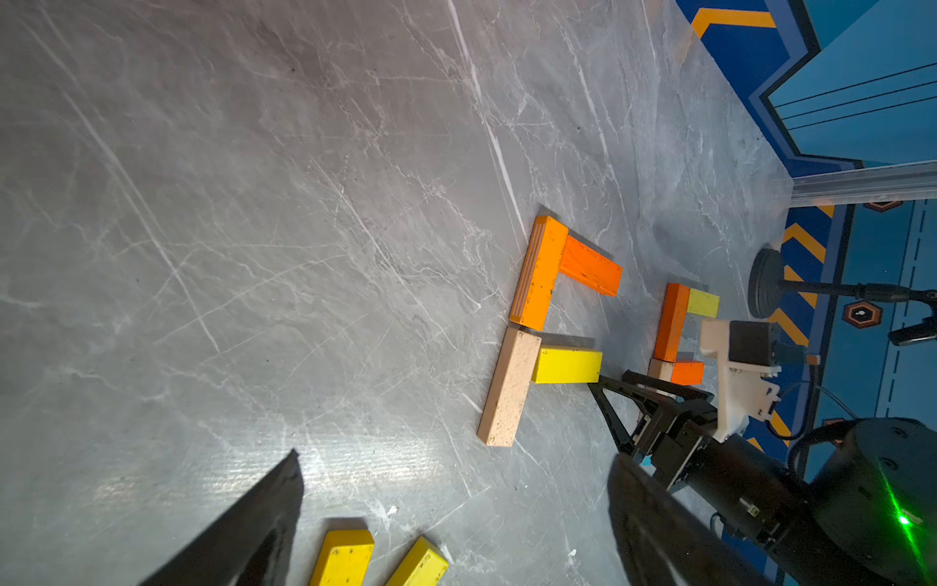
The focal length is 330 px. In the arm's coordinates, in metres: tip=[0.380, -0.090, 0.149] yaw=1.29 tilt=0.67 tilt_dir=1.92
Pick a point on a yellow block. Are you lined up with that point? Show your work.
Yellow block: pixel (424, 564)
Going straight down, the gripper lands at: (344, 356)
Error right in the picture ≈ 0.049 m
Error up in the picture ≈ -0.151 m
Picture right, in the arm's axes = (cos(yaw), sin(yaw)) = (cos(1.29), sin(1.29)) = (0.277, 0.961)
Picture up, in the arm's axes = (-sin(yaw), cos(yaw)) = (-0.961, 0.277)
Move = error right · picture right + error up · picture up = 0.049 · (0.277, 0.961) + (-0.151) · (-0.961, 0.277) = (0.159, 0.005) m
Goal = tip + move = (0.380, -0.090) + (0.159, 0.005) = (0.539, -0.085) m
Length of the move = √(0.159² + 0.005²) = 0.159 m
Lined up (within 0.02 m)? 0.159 ≥ 0.02, so no
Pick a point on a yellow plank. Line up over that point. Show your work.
Yellow plank: pixel (564, 365)
Going straight down, the gripper lands at: (344, 356)
Error right in the picture ≈ 0.188 m
Error up in the picture ≈ -0.035 m
Picture right, in the arm's axes = (cos(yaw), sin(yaw)) = (cos(1.29), sin(1.29)) = (0.277, 0.961)
Picture up, in the arm's axes = (-sin(yaw), cos(yaw)) = (-0.961, 0.277)
Move = error right · picture right + error up · picture up = 0.188 · (0.277, 0.961) + (-0.035) · (-0.961, 0.277) = (0.086, 0.171) m
Goal = tip + move = (0.380, -0.090) + (0.086, 0.171) = (0.466, 0.081) m
Length of the move = √(0.086² + 0.171²) = 0.191 m
Lined up before moving (within 0.02 m)? 0.191 ≥ 0.02, so no
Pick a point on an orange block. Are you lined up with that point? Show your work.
Orange block: pixel (548, 237)
Going straight down, the gripper lands at: (344, 356)
Error right in the picture ≈ 0.161 m
Error up in the picture ≈ 0.072 m
Picture right, in the arm's axes = (cos(yaw), sin(yaw)) = (cos(1.29), sin(1.29)) = (0.277, 0.961)
Picture up, in the arm's axes = (-sin(yaw), cos(yaw)) = (-0.961, 0.277)
Move = error right · picture right + error up · picture up = 0.161 · (0.277, 0.961) + 0.072 · (-0.961, 0.277) = (-0.025, 0.175) m
Goal = tip + move = (0.380, -0.090) + (-0.025, 0.175) = (0.355, 0.085) m
Length of the move = √((-0.025)² + 0.175²) = 0.177 m
Lined up (within 0.02 m)? 0.177 ≥ 0.02, so no
